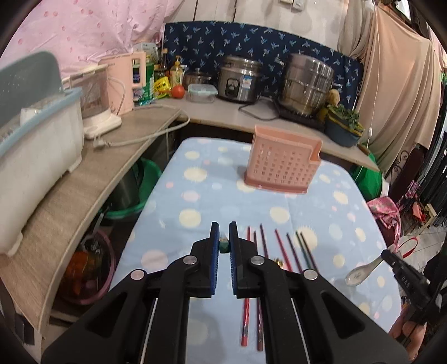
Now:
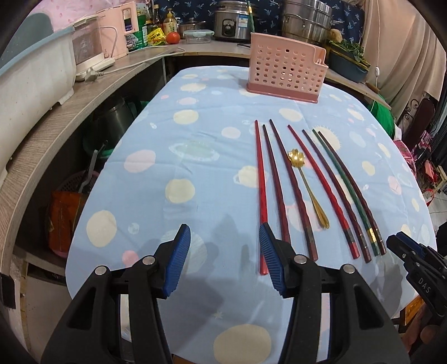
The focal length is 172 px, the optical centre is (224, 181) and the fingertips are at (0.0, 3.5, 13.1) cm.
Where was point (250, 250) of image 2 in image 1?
[235, 333]
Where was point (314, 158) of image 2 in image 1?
[291, 264]
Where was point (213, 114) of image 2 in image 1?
[212, 217]
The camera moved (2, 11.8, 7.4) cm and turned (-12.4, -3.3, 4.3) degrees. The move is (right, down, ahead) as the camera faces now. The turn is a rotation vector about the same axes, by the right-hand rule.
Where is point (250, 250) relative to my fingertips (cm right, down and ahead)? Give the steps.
In image 1: (235, 333)
Lens distortion: too large to triangulate
Estimated depth ≈ 15.8 cm
Right of the camera ≈ 2.6 cm
Down from the camera ≈ 6.7 cm
From the fingertips = (right, down, depth) - fingertips = (2.6, 6.7, 15.8) - (0.0, 3.5, 13.1) = (2.6, 3.2, 2.7) cm
Is that point where the fingertips would close? no
